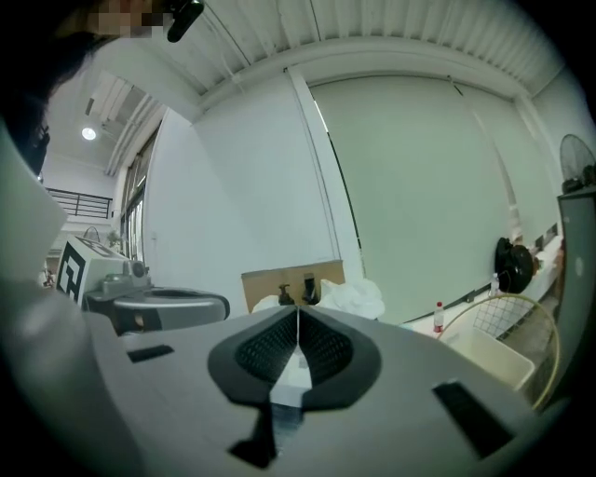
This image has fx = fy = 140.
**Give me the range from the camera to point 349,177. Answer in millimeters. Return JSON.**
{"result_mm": 823}

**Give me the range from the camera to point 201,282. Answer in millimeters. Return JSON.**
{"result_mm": 935}

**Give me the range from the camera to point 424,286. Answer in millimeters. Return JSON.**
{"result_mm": 676}

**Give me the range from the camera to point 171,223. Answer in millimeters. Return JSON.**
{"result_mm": 1080}

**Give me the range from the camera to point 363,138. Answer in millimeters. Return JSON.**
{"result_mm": 818}

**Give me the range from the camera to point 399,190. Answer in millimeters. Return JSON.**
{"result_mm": 751}

